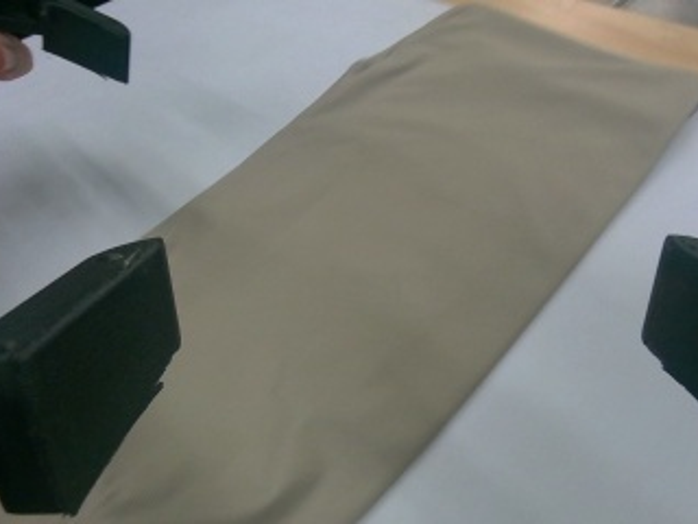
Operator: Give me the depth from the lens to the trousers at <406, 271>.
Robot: 8.5 inches.
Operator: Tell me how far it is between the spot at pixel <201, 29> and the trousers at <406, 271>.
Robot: 12.1 inches.
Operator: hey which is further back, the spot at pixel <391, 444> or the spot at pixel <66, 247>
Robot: The spot at pixel <66, 247>.
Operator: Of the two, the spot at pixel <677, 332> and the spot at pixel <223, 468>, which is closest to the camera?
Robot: The spot at pixel <677, 332>.
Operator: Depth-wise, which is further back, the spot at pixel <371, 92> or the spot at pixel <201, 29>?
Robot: The spot at pixel <201, 29>.
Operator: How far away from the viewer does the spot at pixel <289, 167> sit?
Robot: 10.7 inches.
